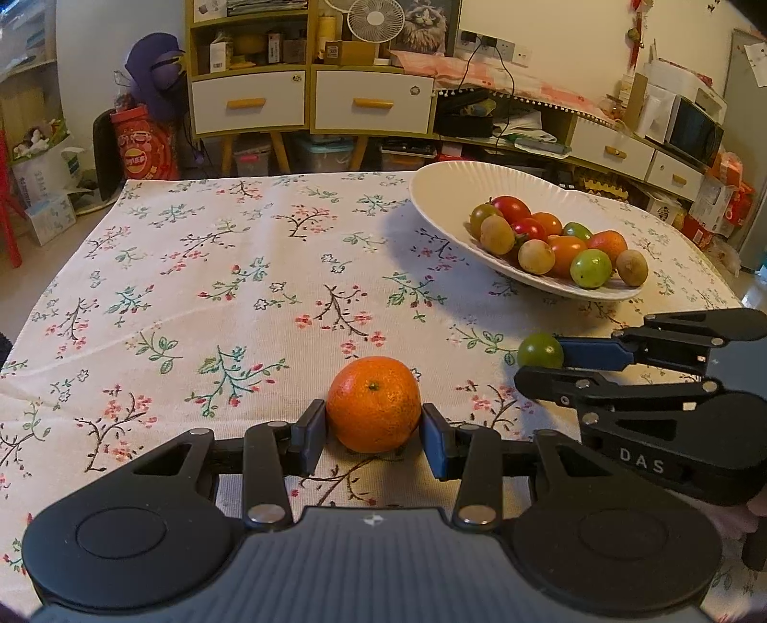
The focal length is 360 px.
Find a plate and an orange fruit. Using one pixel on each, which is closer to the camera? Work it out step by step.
Plate: at (446, 191), depth ≈ 29.4 cm
Orange fruit: at (374, 397), depth ≈ 13.4 cm
Comparison: 13.4 < 29.4
Closer: orange fruit
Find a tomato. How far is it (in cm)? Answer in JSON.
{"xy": [512, 208], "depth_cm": 26.8}
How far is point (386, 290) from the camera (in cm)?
23.5
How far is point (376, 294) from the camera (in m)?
0.233
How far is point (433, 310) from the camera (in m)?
0.229
